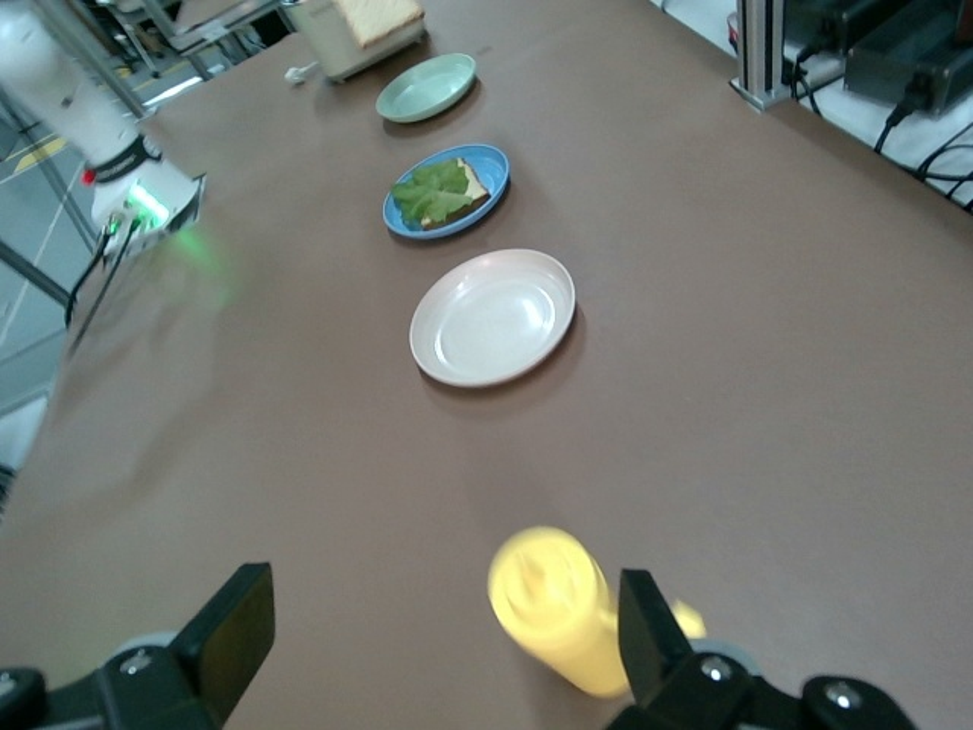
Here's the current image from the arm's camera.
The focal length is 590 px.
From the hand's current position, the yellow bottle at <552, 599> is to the right.
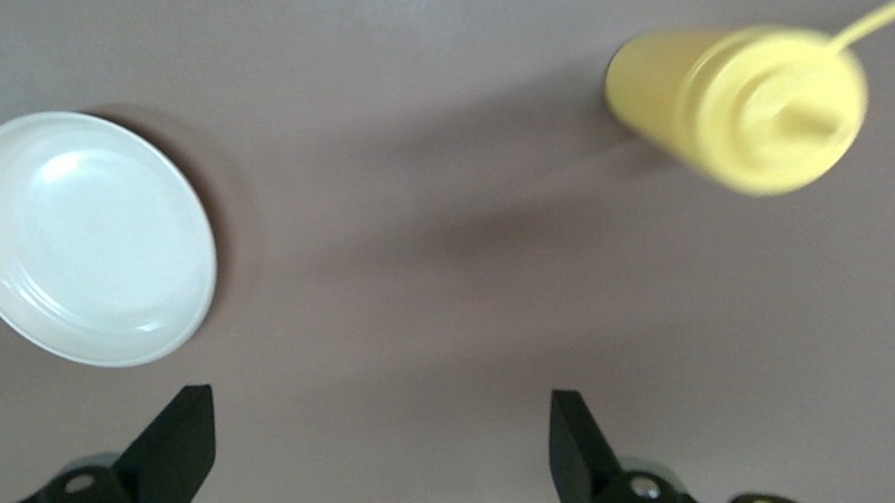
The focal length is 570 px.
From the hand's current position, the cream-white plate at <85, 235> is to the left.
